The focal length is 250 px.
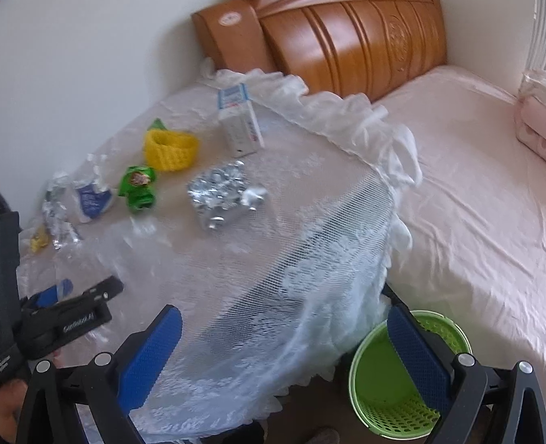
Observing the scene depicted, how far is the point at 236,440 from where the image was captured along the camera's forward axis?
0.525m

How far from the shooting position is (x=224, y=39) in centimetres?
47.5

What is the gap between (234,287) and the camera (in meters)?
0.221

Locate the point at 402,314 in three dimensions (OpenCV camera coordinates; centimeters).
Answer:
(5.7, 4.1, 9.4)

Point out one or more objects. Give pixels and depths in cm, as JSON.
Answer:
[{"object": "green basket", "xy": [397, 399], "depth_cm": 48.3}, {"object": "pink bed", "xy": [486, 194], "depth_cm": 53.9}, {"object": "wooden headboard", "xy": [345, 40], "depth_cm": 61.5}]

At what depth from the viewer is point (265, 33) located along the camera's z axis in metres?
0.513

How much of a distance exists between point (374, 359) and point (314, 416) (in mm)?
427

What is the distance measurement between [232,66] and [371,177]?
0.478 m

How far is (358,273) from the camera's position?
297 mm

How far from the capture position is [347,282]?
281 mm

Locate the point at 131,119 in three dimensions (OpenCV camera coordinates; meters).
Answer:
(-0.380, -0.280, 0.551)

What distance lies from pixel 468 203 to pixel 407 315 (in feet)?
2.184

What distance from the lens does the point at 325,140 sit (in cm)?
30.5

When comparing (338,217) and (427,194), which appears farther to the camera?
(427,194)

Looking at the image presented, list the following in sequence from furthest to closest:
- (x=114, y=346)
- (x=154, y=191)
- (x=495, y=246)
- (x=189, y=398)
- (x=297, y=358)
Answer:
(x=495, y=246)
(x=297, y=358)
(x=154, y=191)
(x=189, y=398)
(x=114, y=346)

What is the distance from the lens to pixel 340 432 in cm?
66.3

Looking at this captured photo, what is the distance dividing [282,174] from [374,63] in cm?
77.8

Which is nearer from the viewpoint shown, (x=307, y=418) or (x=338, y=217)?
(x=338, y=217)
